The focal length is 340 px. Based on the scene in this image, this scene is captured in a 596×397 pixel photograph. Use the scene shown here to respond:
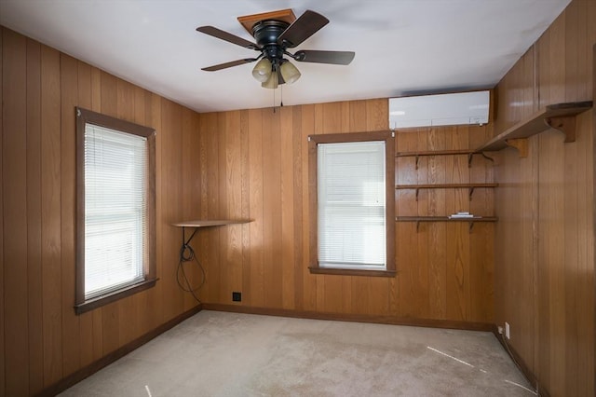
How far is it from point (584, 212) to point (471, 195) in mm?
1696

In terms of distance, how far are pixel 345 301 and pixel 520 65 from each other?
277cm

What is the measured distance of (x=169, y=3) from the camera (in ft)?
6.18

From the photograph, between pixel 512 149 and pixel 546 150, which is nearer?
pixel 546 150

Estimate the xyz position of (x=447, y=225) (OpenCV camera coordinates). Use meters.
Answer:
(1.57, 0.29, 3.55)

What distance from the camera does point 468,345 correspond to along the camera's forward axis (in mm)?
3139

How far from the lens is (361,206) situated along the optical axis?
3.80 m

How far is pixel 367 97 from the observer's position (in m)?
3.68

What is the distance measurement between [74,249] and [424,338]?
125 inches

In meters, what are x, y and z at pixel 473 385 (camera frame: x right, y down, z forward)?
(1.30, 1.38, 2.50)

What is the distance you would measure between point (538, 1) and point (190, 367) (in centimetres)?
348

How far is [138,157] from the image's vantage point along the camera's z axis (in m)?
3.29

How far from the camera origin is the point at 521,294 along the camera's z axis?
8.86 feet

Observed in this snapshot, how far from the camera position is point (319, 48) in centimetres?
250

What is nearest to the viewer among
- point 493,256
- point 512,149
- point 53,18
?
point 53,18

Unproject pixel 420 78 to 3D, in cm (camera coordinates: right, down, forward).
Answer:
(113, -111, 313)

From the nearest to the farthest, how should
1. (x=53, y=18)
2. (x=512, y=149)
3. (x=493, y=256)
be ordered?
(x=53, y=18)
(x=512, y=149)
(x=493, y=256)

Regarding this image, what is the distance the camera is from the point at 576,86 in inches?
73.7

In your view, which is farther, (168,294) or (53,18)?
(168,294)

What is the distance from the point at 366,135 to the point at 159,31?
7.51 ft

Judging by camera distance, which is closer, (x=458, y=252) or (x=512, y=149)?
(x=512, y=149)

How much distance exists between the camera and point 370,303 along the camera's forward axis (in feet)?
12.3

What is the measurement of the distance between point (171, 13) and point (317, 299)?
311cm
